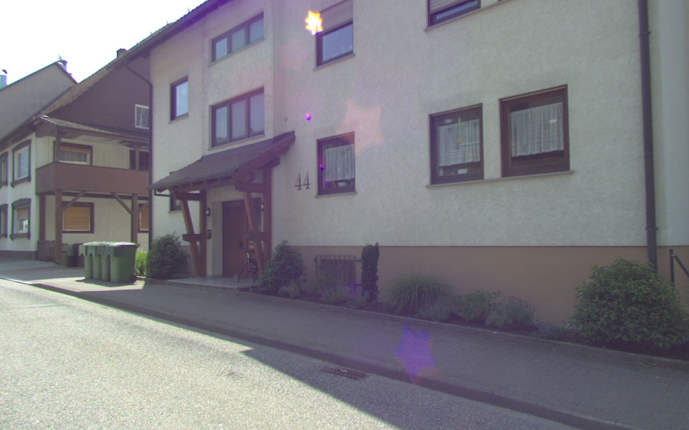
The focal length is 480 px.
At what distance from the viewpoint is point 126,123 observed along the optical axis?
23916 mm

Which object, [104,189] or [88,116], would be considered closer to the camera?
[104,189]

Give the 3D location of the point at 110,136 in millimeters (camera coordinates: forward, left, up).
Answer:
(20272, 10096, 3297)

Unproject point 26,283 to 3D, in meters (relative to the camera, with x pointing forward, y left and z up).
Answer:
(14.46, 9.84, -2.06)

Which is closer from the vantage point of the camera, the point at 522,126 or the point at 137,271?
the point at 522,126

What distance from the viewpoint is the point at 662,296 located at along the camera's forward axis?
17.8 feet

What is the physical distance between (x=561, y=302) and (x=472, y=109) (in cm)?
335

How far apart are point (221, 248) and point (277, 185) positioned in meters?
3.04

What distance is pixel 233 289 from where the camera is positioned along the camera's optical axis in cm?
1050

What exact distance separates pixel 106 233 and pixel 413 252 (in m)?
19.1

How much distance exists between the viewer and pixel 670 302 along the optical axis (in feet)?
17.6

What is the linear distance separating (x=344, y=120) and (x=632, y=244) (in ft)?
18.8

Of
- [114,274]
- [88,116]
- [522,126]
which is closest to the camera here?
[522,126]

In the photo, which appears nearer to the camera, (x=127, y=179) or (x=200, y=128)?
(x=200, y=128)

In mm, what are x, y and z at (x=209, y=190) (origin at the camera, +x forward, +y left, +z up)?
(11263, 3230, 561)

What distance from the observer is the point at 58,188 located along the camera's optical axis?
1902 cm

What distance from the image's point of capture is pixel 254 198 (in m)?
11.3

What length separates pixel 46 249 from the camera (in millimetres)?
19943

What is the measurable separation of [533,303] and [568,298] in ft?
1.61

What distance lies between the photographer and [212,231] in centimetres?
1285

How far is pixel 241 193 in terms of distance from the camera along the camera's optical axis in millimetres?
10513

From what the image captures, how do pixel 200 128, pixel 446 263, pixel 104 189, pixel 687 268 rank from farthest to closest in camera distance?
1. pixel 104 189
2. pixel 200 128
3. pixel 446 263
4. pixel 687 268

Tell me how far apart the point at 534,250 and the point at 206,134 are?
9232 mm
